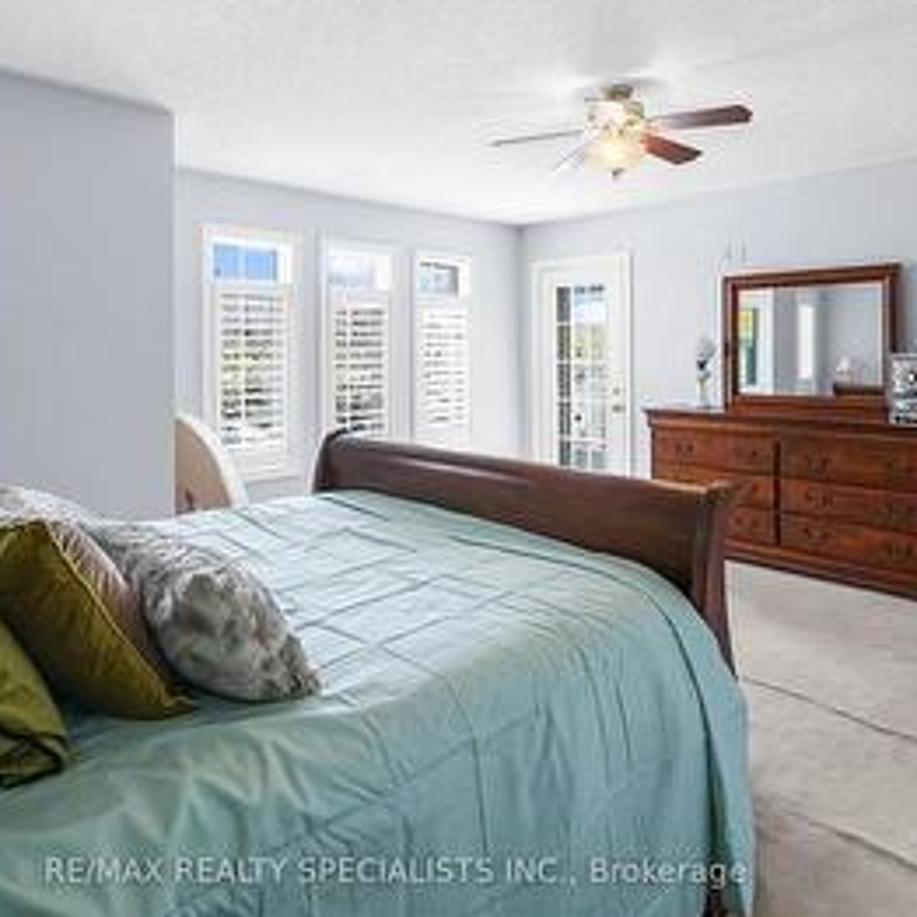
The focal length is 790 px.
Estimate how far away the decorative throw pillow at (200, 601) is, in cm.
130.1
